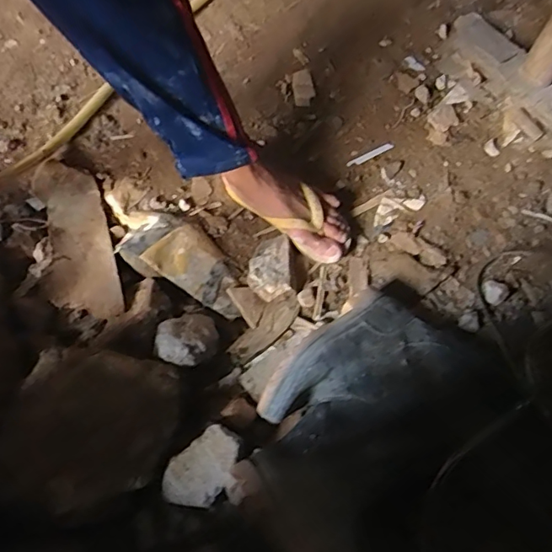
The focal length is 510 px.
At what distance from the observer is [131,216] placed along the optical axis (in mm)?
861

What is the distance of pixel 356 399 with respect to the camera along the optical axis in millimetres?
697

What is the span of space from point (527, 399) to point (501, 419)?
5.2cm

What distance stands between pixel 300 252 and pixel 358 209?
14.0cm

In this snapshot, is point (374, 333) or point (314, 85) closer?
point (374, 333)

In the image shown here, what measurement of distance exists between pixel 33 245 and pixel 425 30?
0.89 metres

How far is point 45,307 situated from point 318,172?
0.51 metres

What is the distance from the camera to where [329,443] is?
0.67 m

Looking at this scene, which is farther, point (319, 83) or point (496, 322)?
point (319, 83)

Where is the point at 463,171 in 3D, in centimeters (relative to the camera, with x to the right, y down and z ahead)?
(34.3, -19.1, 93.9)

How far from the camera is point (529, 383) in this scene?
2.372ft

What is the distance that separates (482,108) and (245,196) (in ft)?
1.71

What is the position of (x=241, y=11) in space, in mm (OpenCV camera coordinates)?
(-73, -557, 1079)

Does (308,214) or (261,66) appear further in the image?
(261,66)

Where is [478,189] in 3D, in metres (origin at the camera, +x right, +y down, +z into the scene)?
(0.363, -0.156, 0.919)

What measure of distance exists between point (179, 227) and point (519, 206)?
0.59 meters

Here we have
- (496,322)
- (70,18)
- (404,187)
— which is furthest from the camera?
(404,187)

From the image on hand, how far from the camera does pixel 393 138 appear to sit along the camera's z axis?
967mm

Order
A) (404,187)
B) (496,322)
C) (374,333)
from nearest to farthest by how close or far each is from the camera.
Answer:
(374,333) → (496,322) → (404,187)

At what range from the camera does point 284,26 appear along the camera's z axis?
1.08 meters

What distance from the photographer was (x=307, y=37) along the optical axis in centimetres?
105.4

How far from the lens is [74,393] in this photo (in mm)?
612

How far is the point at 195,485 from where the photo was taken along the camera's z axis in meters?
0.65
